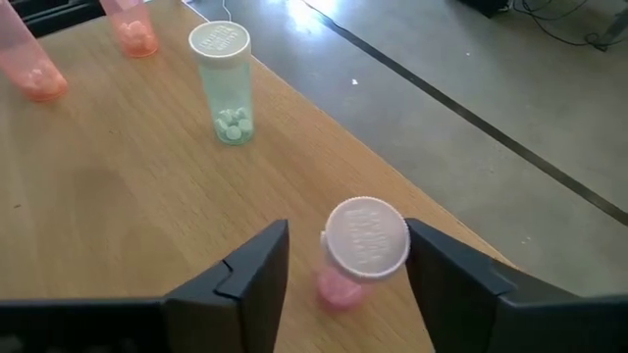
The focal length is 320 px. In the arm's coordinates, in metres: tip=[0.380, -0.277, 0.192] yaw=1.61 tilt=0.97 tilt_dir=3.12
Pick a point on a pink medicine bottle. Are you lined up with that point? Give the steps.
Pink medicine bottle: pixel (362, 254)
Going straight down, the gripper lands at: (351, 230)
Error right in the picture ≈ 0.000 m
Error up in the picture ≈ -0.013 m
Picture right, in the arm's axes = (cos(yaw), sin(yaw)) = (cos(1.61), sin(1.61)) = (-0.039, 0.999)
Picture up, in the arm's axes = (-sin(yaw), cos(yaw)) = (-0.999, -0.039)
Move = error right × picture right + error up × picture up = 0.000 × (-0.039, 0.999) + (-0.013) × (-0.999, -0.039) = (0.013, 0.001) m
Goal = tip + move = (0.380, -0.277) + (0.013, 0.001) = (0.393, -0.276) m
Length of the move = √(0.013² + 0.001²) = 0.013 m
Lined up (within 0.02 m)? 0.013 < 0.02, so yes
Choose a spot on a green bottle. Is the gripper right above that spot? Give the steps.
Green bottle: pixel (224, 82)
Going straight down, the gripper lands at: (351, 230)
Error right in the picture ≈ -0.055 m
Error up in the picture ≈ 0.072 m
Picture right, in the arm's axes = (cos(yaw), sin(yaw)) = (cos(1.61), sin(1.61)) = (-0.039, 0.999)
Picture up, in the arm's axes = (-sin(yaw), cos(yaw)) = (-0.999, -0.039)
Move = error right × picture right + error up × picture up = -0.055 × (-0.039, 0.999) + 0.072 × (-0.999, -0.039) = (-0.070, -0.058) m
Goal = tip + move = (0.380, -0.277) + (-0.070, -0.058) = (0.310, -0.335) m
Length of the move = √((-0.070)² + (-0.058)²) = 0.091 m
Lined up (within 0.02 m)? 0.091 ≥ 0.02, so no
